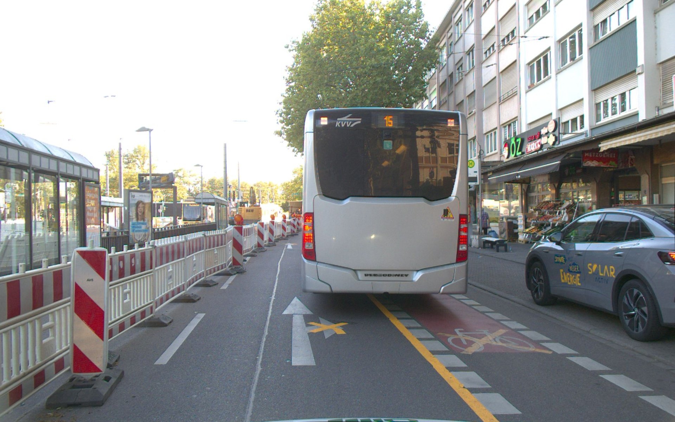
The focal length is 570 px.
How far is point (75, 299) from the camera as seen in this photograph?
4761mm

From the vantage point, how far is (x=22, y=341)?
4.17 m

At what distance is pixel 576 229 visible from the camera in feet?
28.6

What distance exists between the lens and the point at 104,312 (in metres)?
4.87

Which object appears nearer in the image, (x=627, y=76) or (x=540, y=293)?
(x=540, y=293)

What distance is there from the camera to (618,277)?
7.43m

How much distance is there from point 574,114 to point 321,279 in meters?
18.5

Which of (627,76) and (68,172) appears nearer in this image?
(68,172)

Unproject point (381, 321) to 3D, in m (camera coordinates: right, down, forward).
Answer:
(0.56, 1.55, 8.08)

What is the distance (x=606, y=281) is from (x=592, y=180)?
48.4 feet

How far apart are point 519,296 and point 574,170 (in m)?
13.8

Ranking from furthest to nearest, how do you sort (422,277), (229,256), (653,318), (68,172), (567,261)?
(229,256) > (68,172) > (567,261) > (422,277) > (653,318)

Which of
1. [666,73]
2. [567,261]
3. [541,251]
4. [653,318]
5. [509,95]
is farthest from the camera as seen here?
[509,95]

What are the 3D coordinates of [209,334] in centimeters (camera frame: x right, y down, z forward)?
(-170, 153, 721)

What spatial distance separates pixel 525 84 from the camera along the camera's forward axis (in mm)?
28079

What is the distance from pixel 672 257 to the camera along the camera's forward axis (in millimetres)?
6472

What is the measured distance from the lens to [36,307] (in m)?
4.68

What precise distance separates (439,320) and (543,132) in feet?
48.5

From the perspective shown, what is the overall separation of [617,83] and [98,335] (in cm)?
1908

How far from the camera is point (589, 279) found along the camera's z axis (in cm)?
817

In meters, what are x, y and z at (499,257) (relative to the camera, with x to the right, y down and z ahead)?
(5.25, 1.59, 19.12)

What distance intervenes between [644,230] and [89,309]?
254 inches

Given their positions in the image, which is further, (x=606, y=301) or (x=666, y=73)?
(x=666, y=73)
